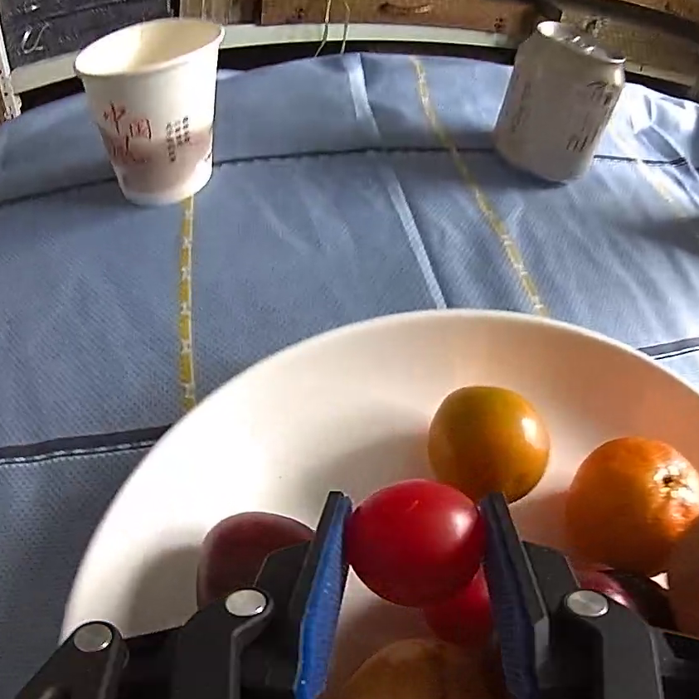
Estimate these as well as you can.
width of the red tomato at (414,541): 30 millimetres.
viewer distance to the white plate at (331,414): 159 millimetres.
measured depth of the red tomato at (414,541): 103 millimetres.
direct distance the red tomato at (414,541)–the white plate at (331,414): 66 millimetres.
